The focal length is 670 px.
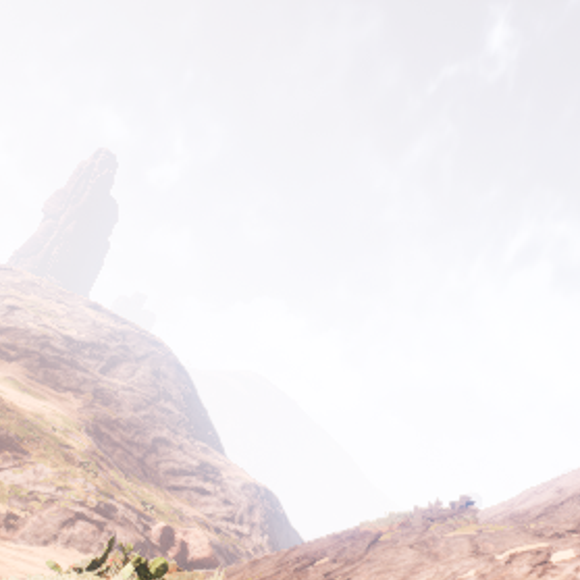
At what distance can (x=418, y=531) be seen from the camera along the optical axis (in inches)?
410

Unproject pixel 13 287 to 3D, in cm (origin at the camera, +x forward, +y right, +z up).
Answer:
(7930, -3129, -40)

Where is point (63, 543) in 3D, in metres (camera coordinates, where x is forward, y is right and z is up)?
(32.71, -11.02, -12.67)

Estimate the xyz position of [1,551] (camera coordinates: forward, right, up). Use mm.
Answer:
(26769, -11436, -10636)

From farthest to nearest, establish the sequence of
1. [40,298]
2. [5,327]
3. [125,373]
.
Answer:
[40,298] > [125,373] > [5,327]

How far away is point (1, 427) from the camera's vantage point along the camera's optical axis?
1502 inches

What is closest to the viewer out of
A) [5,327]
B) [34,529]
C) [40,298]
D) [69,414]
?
[34,529]

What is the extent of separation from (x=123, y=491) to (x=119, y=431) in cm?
1569

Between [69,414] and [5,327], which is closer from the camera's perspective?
[69,414]

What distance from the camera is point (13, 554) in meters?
27.7

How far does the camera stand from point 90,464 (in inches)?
1722

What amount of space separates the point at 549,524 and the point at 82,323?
74.0m

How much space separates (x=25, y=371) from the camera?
5847cm

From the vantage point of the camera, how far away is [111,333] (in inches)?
3121

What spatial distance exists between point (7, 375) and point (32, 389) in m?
2.18

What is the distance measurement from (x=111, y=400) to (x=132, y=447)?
7055 mm

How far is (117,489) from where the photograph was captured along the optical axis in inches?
1723

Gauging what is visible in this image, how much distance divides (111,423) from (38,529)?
27.9m

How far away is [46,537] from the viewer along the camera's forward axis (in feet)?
106

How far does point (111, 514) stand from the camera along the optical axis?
123ft

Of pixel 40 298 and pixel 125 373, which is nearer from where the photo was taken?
pixel 125 373

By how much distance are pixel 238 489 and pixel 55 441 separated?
2641 cm

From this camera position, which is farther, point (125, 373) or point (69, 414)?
point (125, 373)
